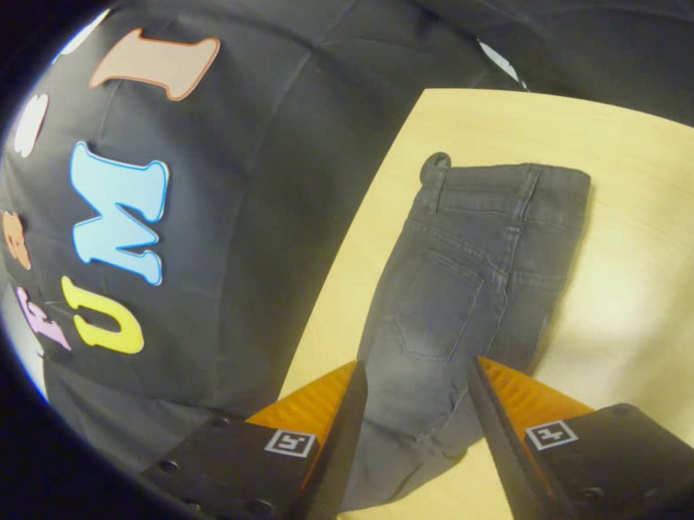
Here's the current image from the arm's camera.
Q: Depth order question: does the spot at (632,129) come after the spot at (494,53) going away from the camera? Write 1 for yes and 0 for no.
A: 0
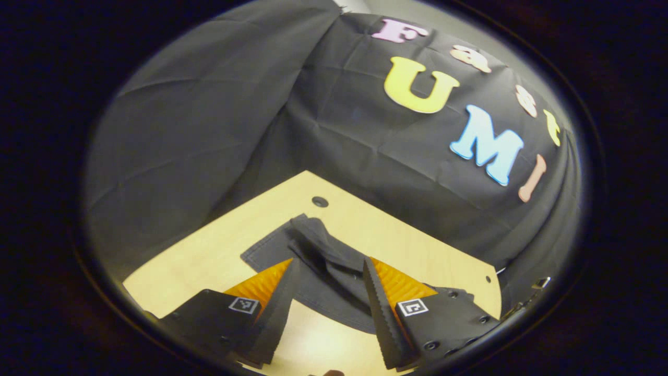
Q: Depth order question: does the spot at (238,110) come after the spot at (222,166) going away from the camera? Write 1 for yes and 0 for no.
A: 0
